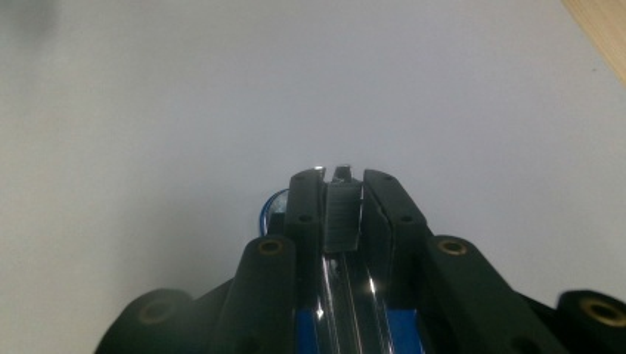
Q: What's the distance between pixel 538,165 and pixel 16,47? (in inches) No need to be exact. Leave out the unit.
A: 12
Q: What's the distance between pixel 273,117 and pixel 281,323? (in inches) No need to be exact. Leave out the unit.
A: 5
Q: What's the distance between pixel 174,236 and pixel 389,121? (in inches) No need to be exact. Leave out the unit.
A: 5
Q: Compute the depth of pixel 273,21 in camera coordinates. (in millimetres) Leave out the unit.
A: 202
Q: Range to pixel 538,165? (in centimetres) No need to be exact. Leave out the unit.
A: 17
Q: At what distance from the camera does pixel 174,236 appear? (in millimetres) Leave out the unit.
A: 143
